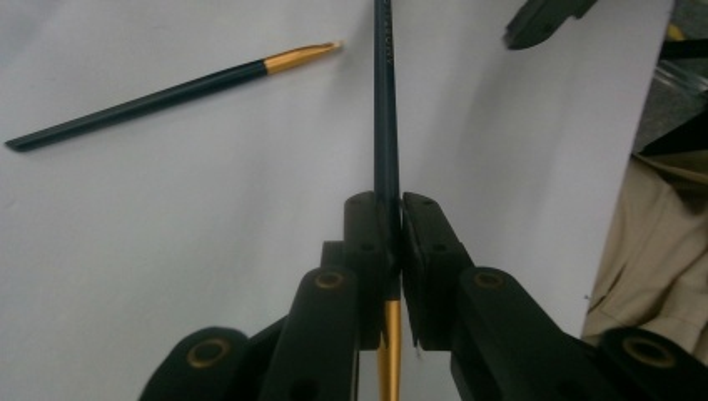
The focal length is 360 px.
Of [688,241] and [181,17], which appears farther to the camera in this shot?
[688,241]

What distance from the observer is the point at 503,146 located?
191mm

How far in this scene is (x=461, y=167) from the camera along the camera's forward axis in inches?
7.26

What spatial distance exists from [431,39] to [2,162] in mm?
204

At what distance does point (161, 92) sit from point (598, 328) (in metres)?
0.333

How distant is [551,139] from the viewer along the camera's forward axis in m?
0.198

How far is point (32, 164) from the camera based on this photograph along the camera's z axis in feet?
0.484

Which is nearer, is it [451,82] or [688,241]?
[451,82]

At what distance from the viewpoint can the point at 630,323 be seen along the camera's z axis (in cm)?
27.7

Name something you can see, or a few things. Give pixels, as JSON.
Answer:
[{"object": "dark makeup brush", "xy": [384, 107]}]

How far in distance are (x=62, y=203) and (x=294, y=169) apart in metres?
0.095

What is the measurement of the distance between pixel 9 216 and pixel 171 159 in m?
0.063

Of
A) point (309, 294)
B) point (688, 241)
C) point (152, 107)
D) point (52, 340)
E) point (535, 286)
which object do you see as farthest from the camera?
point (688, 241)

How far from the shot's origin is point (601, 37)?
219 millimetres

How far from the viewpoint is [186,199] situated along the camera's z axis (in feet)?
0.513

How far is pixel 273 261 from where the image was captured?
158 mm

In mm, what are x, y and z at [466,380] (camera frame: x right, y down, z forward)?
(22, 34, 69)

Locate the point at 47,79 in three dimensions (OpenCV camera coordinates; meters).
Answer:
(-0.132, -0.052, 0.155)
